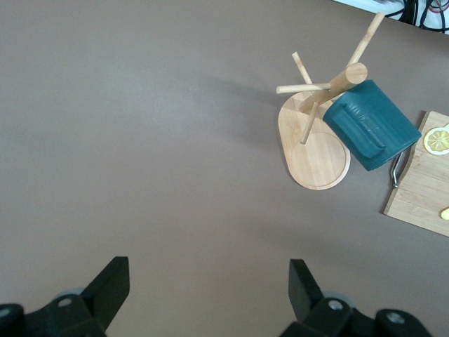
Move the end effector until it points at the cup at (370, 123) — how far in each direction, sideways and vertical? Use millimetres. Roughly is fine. Right: 188 millimetres / up: 106 millimetres
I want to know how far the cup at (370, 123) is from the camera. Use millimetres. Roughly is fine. Approximately 333 millimetres
